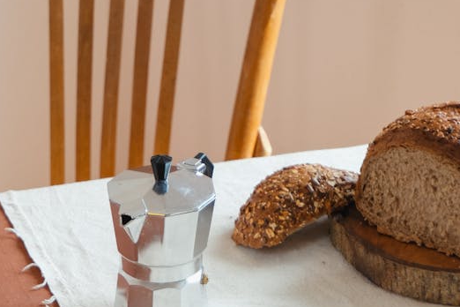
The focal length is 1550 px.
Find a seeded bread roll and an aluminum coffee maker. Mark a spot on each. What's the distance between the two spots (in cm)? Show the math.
Seeded bread roll: at (292, 203), depth ≈ 141.6 cm
Aluminum coffee maker: at (162, 248), depth ≈ 123.8 cm
Gap in the image plane ≈ 12.8 cm
Depth gap = 141.6 - 123.8 = 17.8 cm
Distance = √(gap in the image plane² + depth gap²) = √(12.8² + 17.8²) = 21.9 cm
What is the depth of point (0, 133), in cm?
244.7
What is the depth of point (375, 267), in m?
1.369
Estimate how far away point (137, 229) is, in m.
1.231
